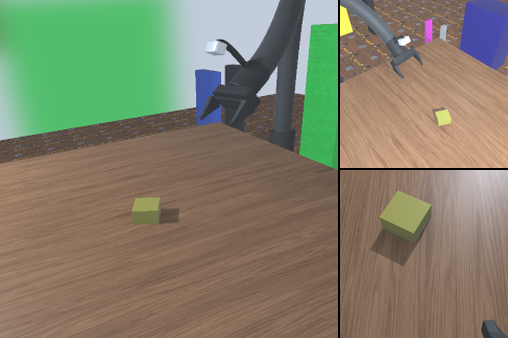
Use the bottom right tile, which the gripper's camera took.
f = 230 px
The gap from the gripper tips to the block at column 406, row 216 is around 231 mm.
